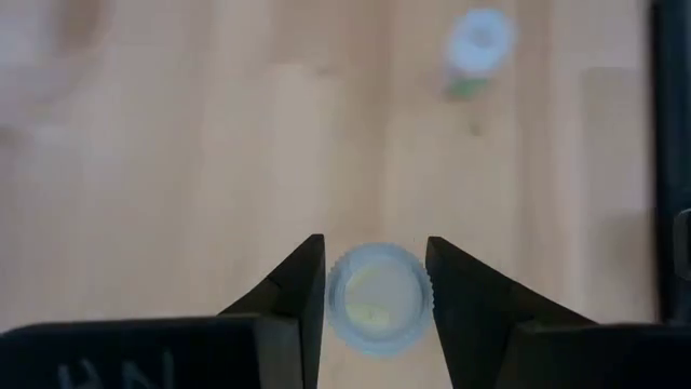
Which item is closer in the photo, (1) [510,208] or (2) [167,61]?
(1) [510,208]

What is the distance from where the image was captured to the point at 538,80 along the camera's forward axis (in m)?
0.264

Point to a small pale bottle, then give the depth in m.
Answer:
(376, 297), 0.101 m

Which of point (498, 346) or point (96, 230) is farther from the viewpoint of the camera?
point (96, 230)

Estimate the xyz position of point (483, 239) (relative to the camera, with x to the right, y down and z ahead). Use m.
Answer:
(0.096, 0.030, 0.249)

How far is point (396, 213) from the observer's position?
0.254 m

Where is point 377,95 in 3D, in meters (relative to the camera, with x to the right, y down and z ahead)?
(0.022, -0.078, 0.267)

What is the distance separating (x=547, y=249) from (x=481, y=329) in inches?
8.24

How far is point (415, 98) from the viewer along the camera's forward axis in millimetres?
265

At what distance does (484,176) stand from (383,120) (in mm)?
85

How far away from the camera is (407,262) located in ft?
0.343

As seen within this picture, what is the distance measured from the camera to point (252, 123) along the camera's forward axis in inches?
10.55

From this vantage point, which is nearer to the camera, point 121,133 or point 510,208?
point 510,208

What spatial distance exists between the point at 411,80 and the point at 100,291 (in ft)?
0.921

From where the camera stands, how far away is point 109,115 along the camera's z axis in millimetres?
274

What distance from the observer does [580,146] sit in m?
0.256

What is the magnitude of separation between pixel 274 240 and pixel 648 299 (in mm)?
266

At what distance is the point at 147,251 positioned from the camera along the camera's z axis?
0.846ft
